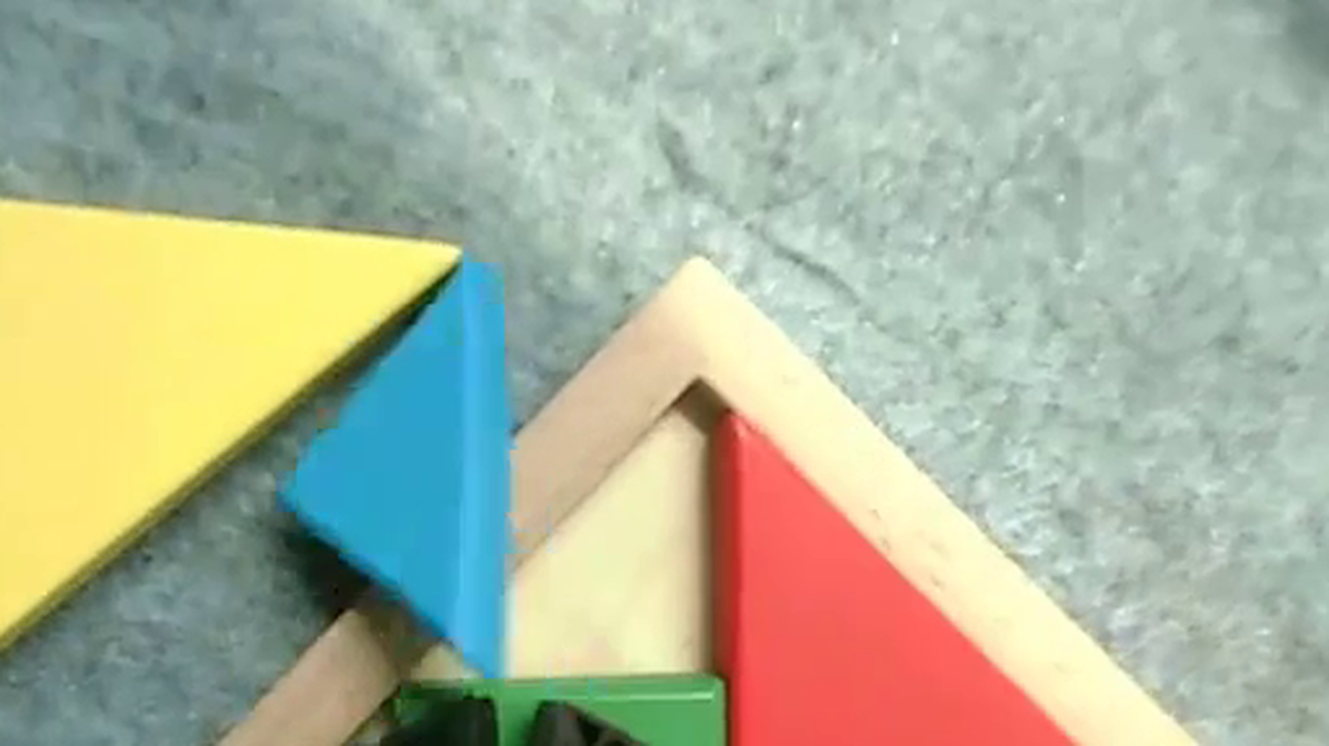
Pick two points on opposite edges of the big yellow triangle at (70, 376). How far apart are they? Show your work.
Actual size ≈ 4.1 cm
Edges: (48, 611), (87, 210)
Size in the image = √((87 − 48)² + (611 − 210)²) = 403 px
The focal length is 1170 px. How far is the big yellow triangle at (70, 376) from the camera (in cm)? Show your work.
Distance from the camera = focal length × actual size / size in the image = 1170 × 4.1 / 403 = 11.9 cm
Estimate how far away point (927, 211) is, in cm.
13.5
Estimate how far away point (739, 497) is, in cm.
12.5
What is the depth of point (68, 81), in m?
0.13
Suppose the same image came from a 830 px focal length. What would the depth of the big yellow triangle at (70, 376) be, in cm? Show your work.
Distance from the camera = focal length × actual size / size in the image = 830 × 4.1 / 403 = 8.4 cm
